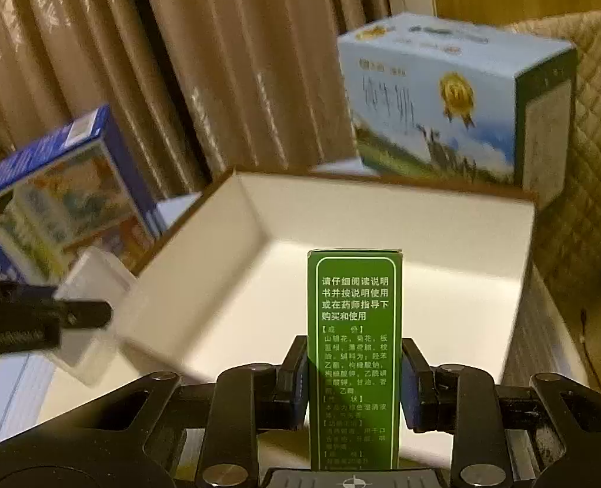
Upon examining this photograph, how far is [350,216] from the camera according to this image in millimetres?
468

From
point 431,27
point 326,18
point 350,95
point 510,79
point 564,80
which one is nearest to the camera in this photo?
point 510,79

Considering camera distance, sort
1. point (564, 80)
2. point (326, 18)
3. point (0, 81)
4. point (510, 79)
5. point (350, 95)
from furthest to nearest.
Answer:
point (0, 81) → point (326, 18) → point (350, 95) → point (564, 80) → point (510, 79)

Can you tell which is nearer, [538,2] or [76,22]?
[538,2]

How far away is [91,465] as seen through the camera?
0.057m

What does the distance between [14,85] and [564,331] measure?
197.3 centimetres

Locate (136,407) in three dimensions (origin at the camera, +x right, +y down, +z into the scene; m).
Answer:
(-0.035, 0.034, 0.083)

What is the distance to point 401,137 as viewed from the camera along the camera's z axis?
52.8cm

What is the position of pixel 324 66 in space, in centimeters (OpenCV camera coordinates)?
(7.2, -60.2, 140.5)

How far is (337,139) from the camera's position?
1592 mm

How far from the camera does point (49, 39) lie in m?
1.349

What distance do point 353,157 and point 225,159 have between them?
1.616 ft

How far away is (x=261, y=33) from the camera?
1359mm

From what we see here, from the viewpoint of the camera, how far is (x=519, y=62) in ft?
1.147

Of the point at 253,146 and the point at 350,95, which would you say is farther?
the point at 253,146

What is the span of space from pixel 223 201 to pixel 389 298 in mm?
410

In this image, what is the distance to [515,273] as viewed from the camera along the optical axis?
40.0 centimetres

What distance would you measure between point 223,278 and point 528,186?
0.363 meters

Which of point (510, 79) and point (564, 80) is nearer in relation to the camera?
point (510, 79)

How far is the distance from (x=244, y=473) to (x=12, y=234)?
1.704ft

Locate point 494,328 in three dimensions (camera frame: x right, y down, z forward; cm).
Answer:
(18.2, 8.2, 38.3)

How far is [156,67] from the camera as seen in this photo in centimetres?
145.9

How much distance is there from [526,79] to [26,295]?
43.7 centimetres
